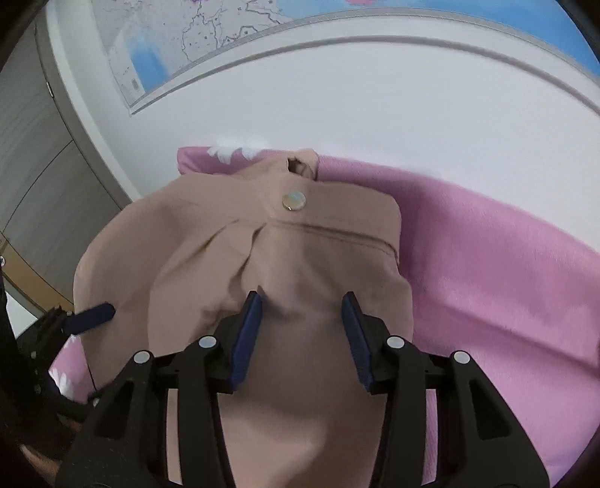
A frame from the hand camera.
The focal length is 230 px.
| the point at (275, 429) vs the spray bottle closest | no spray bottle in view |
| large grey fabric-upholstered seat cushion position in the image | not visible |
| the point at (335, 357) distance from the garment at (300, 375) | 1.9 centimetres |
